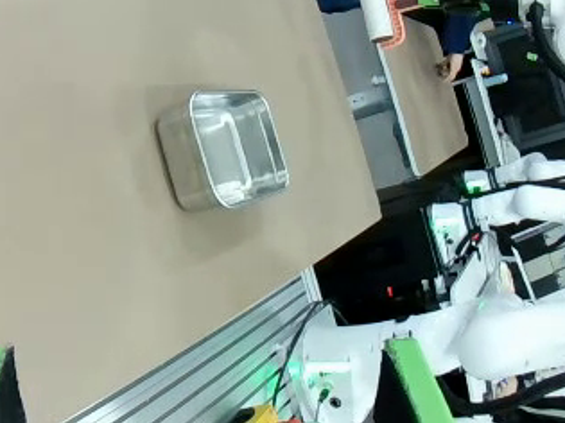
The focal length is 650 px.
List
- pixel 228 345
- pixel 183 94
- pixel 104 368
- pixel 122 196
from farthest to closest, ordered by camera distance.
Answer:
pixel 228 345 → pixel 183 94 → pixel 122 196 → pixel 104 368

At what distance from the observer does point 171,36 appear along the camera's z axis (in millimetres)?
744

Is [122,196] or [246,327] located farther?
[246,327]

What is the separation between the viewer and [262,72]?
0.94 metres

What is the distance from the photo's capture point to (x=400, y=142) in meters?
2.09

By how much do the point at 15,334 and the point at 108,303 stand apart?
110mm

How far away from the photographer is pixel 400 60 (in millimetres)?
2234

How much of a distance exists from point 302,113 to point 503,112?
4261 millimetres

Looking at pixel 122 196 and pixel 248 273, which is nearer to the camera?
pixel 122 196

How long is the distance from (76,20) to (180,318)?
0.31 meters

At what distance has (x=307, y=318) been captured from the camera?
1194 millimetres

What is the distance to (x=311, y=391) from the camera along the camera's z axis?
3.675 feet

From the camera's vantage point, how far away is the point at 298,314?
1.19m

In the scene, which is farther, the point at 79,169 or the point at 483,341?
the point at 483,341

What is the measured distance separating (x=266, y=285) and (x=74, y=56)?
14.48 inches

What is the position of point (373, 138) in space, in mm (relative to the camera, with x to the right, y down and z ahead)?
(312, -242, 2184)

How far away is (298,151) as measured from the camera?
984 mm

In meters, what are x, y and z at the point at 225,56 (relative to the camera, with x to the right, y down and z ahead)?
(-0.074, -0.205, 0.846)

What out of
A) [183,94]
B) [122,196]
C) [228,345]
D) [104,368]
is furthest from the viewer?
[228,345]

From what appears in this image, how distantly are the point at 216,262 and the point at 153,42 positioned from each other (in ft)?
0.84

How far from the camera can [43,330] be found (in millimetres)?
480

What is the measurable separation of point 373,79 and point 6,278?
5.898 feet

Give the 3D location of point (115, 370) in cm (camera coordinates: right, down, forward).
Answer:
(-14.1, 13.9, 54.0)
